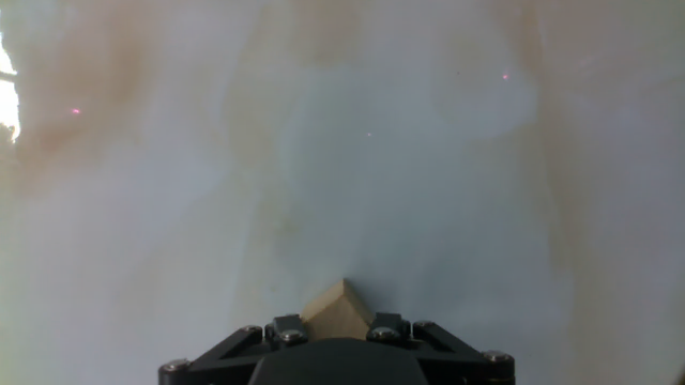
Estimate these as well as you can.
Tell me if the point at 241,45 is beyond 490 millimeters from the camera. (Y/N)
N
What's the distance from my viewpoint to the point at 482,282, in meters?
0.278 meters, roughly.
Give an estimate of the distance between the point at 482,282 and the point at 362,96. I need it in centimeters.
Looks like 12.6 centimeters.
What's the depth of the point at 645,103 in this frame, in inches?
Close to 10.6 inches.
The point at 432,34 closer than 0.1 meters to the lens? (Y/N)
N
